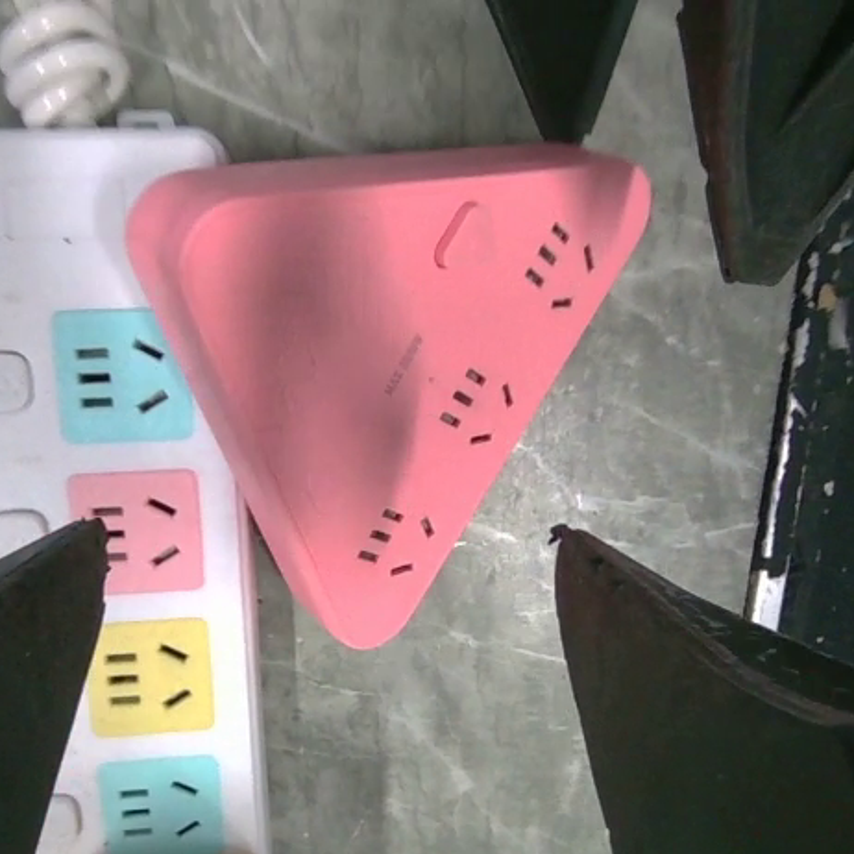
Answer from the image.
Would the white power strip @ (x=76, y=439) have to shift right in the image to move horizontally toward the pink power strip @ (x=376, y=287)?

yes

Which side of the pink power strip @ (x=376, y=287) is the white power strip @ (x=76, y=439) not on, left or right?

right

